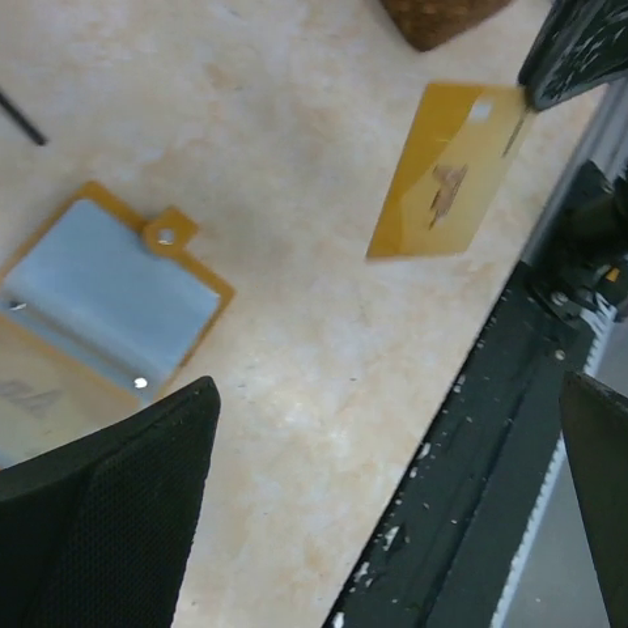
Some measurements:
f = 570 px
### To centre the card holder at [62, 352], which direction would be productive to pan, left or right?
left

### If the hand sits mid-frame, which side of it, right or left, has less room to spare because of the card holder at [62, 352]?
left

